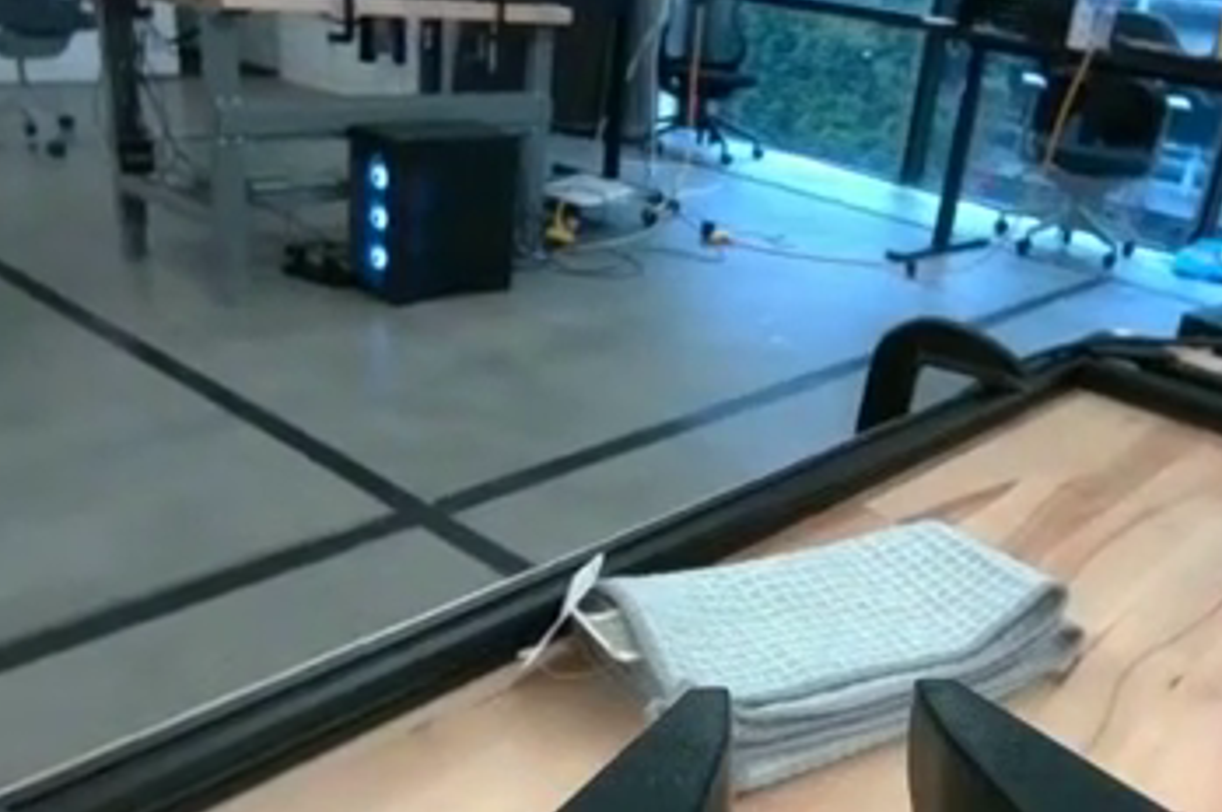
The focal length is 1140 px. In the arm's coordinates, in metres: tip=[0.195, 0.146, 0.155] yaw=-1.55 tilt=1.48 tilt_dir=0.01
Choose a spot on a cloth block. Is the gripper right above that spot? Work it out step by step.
Cloth block: pixel (828, 624)
Where the gripper would land: below the image
Gap right in the image: about 0.052 m
Gap up in the image: about 0.282 m
Image right, in the arm's axes = (cos(yaw), sin(yaw)) = (cos(-1.55), sin(-1.55)) = (0.021, -1.000)
Image up, in the arm's axes = (-sin(yaw), cos(yaw)) = (1.000, 0.021)
Move = gap right * image right + gap up * image up = 0.052 * (0.021, -1.000) + 0.282 * (1.000, 0.021) = (0.283, -0.046) m
Goal = tip + move = (0.195, 0.146) + (0.283, -0.046) = (0.478, 0.100) m
Distance to move = sqrt(0.283^2 + (-0.046)^2) = 0.287 m
Lined up (within 0.02 m)? 0.287 >= 0.02, so no
